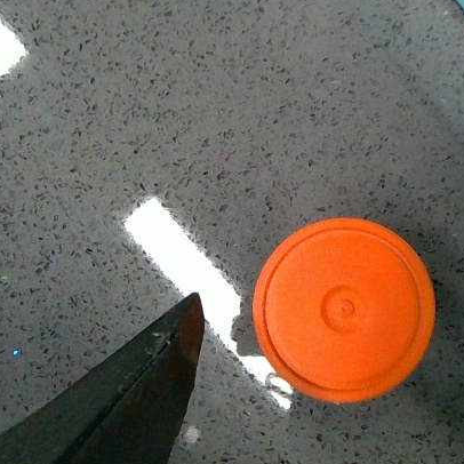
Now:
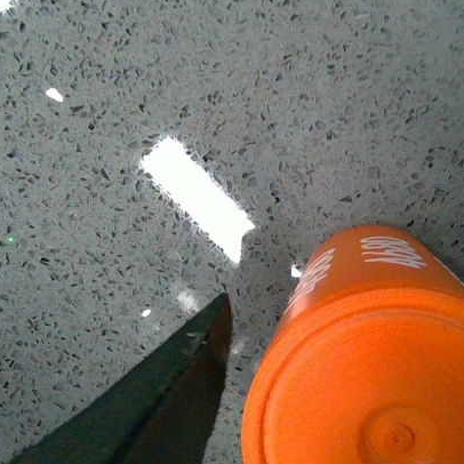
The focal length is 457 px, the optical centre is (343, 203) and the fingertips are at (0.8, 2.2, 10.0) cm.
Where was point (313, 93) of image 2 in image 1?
[300, 133]
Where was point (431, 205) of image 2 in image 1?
[383, 215]
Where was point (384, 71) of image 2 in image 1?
[350, 119]
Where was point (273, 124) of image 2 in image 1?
[270, 153]
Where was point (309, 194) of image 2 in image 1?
[294, 205]
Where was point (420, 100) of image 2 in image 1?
[375, 139]
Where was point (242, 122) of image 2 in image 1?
[247, 152]
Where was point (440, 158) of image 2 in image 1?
[390, 181]
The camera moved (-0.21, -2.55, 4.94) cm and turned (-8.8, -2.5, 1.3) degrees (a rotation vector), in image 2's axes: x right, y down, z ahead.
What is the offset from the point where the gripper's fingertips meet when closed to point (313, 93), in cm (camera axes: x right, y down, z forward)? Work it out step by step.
Match in image 1: (300, 133)
Lens distortion: small
With the camera's turn undone = (300, 133) rotated by (8.8, 2.5, -1.3) degrees = (316, 60)
Parallax in y = 60 − 93 = -33 px
Pixels from centre = 60 − 203 = -143 px
Depth = (focal length × move down − pixels from centre × move ahead) / parallax = (457 × (-2.55) − (-143) × 4.94) / (-33) = (-1165.35 − (-706.42)) / (-33) = -458.93 / (-33) = 13.9 cm
Right of the camera = (x − centre x) × depth / focal length = (313 − 343) × 13.9 / 457 = -0.9 cm
Down from the camera = (y − centre y) × depth / focal length = (93 − 203) × 13.9 / 457 = -3.3 cm
Offset = (right, down, depth) − fingertips = (-0.9, -3.3, 13.9) − (0.8, 2.2, 10.0) = (-1.7, -5.5, 3.9) cm
If I closed now, would that point be between the fingertips? no
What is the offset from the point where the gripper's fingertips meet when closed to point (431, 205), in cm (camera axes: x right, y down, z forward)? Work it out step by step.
Match in image 1: (383, 215)
Lens distortion: small
With the camera's turn undone = (383, 215) rotated by (8.8, 2.5, -1.3) degrees = (403, 143)
Parallax in y = 143 − 205 = -62 px
Pixels from centre = 143 − 203 = -60 px
Depth = (focal length × move down − pixels from centre × move ahead) / parallax = (457 × (-2.55) − (-60) × 4.94) / (-62) = (-1165.35 − (-296.4)) / (-62) = -868.95 / (-62) = 14.0 cm
Right of the camera = (x − centre x) × depth / focal length = (431 − 343) × 14.0 / 457 = 2.7 cm
Down from the camera = (y − centre y) × depth / focal length = (205 − 203) × 14.0 / 457 = 0.1 cm
Offset = (right, down, depth) − fingertips = (2.7, 0.1, 14.0) − (0.8, 2.2, 10.0) = (1.9, -2.1, 4.0) cm
If I closed now, would that point be between the fingertips? no
